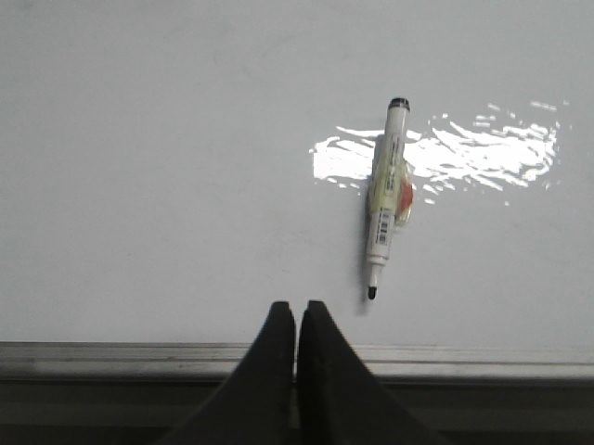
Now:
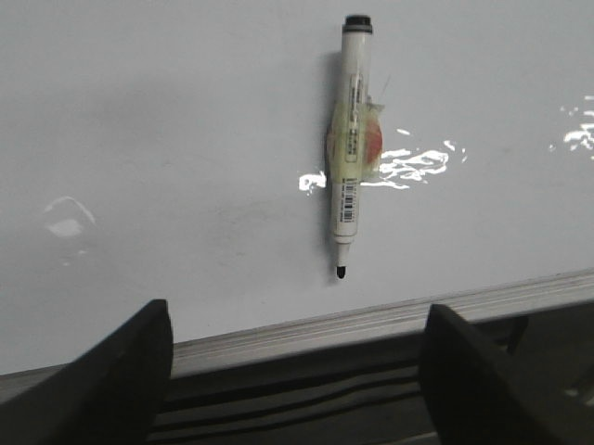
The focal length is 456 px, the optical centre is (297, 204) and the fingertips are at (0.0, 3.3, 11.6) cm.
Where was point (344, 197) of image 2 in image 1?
[380, 223]
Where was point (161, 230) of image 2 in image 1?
[226, 239]
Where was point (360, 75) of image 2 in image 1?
[399, 134]
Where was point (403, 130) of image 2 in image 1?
[429, 200]
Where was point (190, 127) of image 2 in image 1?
[264, 167]
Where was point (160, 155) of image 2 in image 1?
[238, 183]
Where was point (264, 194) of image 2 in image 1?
[313, 225]
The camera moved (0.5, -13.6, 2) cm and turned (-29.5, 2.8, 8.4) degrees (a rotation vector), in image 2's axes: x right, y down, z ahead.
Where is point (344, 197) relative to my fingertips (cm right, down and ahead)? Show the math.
In image 1: (380, 223)
Lens distortion: small
With the camera's turn undone = (380, 223) rotated by (29.5, -2.8, -8.4) degrees = (349, -41)
Shift in y = -41 - 197 = -238 px
Pixels from centre = -41 - 204 = -245 px
Depth = (focal length · move down - pixels from centre · move ahead) / shift = (456 · (-13.6) - (-245) · 2) / (-238) = (-6201.6 - (-490)) / (-238) = -5711.6 / (-238) = 24.0 cm
Right of the camera = (x - centre x) · depth / focal length = (344 - 297) · 24.0 / 456 = 2.5 cm
Down from the camera = (y - centre y) · depth / focal length = (197 - 204) · 24.0 / 456 = -0.4 cm
Offset = (right, down, depth) - fingertips = (2.5, -0.4, 24.0) - (0.0, 3.3, 11.6) = (2.5, -3.7, 12.4) cm
If I closed now, would that point be between the fingertips? no
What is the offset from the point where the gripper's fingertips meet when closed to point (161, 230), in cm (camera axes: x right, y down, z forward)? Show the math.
In image 1: (226, 239)
Lens distortion: small
With the camera's turn undone = (226, 239) rotated by (29.5, -2.8, -8.4) degrees = (182, 4)
Shift in y = 4 - 230 = -226 px
Pixels from centre = 4 - 204 = -200 px
Depth = (focal length · move down - pixels from centre · move ahead) / shift = (456 · (-13.6) - (-200) · 2) / (-226) = (-6201.6 - (-400)) / (-226) = -5801.6 / (-226) = 25.7 cm
Right of the camera = (x - centre x) · depth / focal length = (161 - 297) · 25.7 / 456 = -7.7 cm
Down from the camera = (y - centre y) · depth / focal length = (230 - 204) · 25.7 / 456 = 1.5 cm
Offset = (right, down, depth) - fingertips = (-7.7, 1.5, 25.7) - (0.0, 3.3, 11.6) = (-7.7, -1.8, 14.1) cm
If I closed now, would that point be between the fingertips? no
